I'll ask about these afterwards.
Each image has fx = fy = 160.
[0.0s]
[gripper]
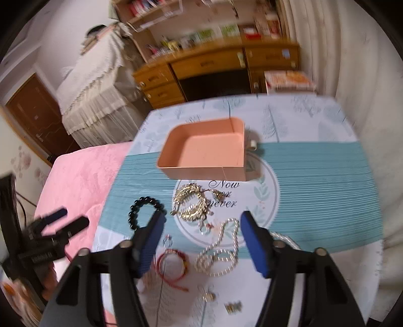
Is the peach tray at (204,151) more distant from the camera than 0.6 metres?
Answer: No
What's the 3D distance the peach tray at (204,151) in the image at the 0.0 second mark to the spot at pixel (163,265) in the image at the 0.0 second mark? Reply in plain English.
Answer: That's roughly 0.255 metres.
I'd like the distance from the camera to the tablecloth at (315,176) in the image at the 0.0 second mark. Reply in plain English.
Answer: That's 0.233 metres.
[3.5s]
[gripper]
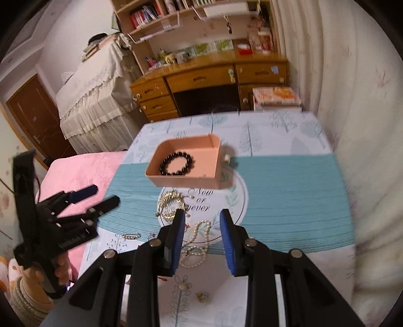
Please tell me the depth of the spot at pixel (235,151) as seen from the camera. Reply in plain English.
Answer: It's 0.384 metres away.
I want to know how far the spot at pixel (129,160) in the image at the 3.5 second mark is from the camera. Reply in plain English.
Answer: The depth is 0.491 metres.
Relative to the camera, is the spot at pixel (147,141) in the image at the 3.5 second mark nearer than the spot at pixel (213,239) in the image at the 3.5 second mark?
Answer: No
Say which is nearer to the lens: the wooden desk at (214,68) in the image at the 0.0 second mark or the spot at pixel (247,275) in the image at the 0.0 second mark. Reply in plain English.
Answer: It looks like the spot at pixel (247,275) in the image at the 0.0 second mark is nearer.
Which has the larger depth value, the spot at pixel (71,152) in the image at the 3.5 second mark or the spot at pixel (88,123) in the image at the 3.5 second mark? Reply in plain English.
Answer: That would be the spot at pixel (71,152) in the image at the 3.5 second mark.
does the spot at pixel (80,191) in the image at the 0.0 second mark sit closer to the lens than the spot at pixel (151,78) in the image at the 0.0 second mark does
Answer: Yes
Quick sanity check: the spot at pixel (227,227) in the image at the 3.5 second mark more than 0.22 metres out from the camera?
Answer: No
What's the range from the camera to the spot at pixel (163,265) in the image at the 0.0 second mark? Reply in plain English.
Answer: I'd estimate 0.238 metres.
